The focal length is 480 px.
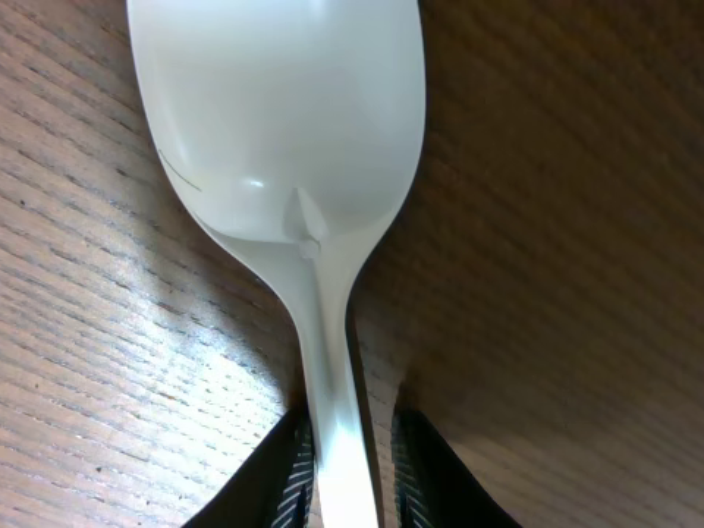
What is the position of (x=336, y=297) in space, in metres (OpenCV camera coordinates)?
(-0.003, 0.005, 0.078)

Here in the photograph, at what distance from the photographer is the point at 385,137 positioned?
66 millimetres

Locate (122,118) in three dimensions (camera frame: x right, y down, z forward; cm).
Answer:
(-3.3, -2.1, 6.8)

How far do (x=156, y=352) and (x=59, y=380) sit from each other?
2.1 cm

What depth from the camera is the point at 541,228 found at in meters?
0.078

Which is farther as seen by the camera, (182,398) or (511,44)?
(182,398)

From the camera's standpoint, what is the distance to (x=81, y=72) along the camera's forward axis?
65 mm

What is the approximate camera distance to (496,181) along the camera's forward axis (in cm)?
7.4

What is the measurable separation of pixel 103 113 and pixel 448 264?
0.058m

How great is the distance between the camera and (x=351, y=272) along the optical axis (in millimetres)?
76

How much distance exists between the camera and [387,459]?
0.336 ft

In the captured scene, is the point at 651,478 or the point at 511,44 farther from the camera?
the point at 651,478

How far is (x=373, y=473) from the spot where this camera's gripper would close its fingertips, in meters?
0.014

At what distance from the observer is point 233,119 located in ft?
0.211

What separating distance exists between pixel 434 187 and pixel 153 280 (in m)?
0.049

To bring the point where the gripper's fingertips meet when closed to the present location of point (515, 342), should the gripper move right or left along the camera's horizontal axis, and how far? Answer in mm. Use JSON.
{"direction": "right", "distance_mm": 32}

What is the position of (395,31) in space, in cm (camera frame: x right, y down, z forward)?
(0.6, -3.0, 6.1)

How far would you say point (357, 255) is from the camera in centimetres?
7.5

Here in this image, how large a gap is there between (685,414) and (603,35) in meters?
0.080

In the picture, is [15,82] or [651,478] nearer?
[15,82]

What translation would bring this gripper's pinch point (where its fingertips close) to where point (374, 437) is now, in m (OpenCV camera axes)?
(0.006, 0.002, 0.004)

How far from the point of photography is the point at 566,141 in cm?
7.2

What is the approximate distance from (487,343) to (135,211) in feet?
0.214

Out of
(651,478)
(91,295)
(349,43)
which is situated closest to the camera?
(349,43)

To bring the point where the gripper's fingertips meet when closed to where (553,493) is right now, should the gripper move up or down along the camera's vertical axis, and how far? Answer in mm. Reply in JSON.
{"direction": "down", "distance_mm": 19}

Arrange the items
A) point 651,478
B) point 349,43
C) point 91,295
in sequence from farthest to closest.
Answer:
1. point 651,478
2. point 91,295
3. point 349,43
